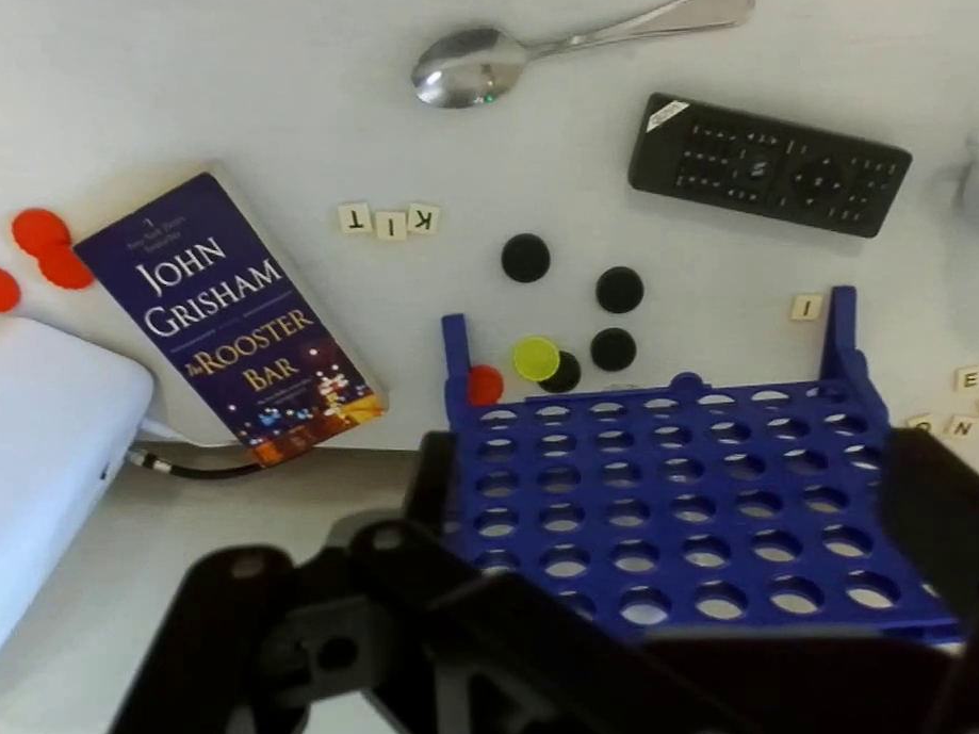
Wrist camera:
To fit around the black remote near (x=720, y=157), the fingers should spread 55 millimeters.
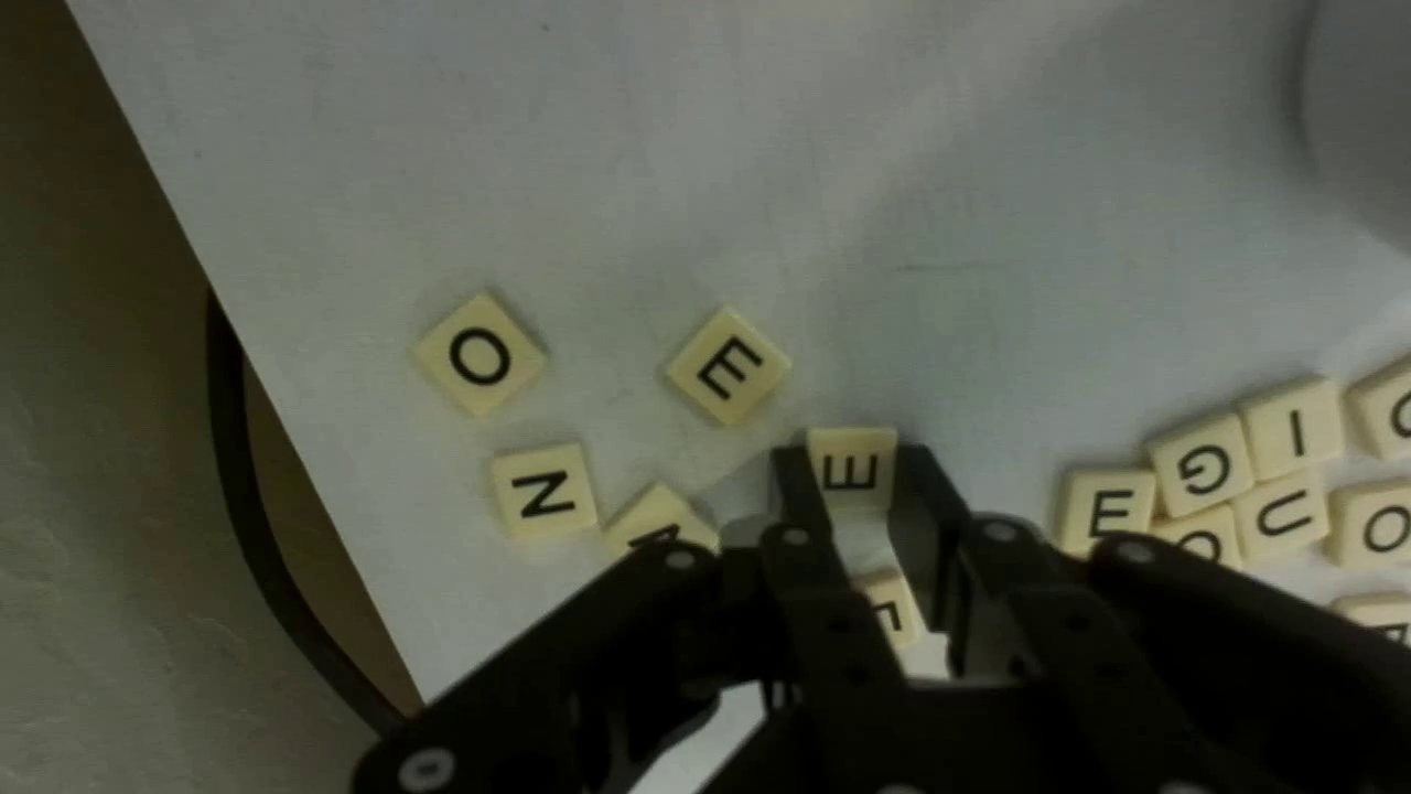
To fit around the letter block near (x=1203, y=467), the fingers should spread 19 millimeters.
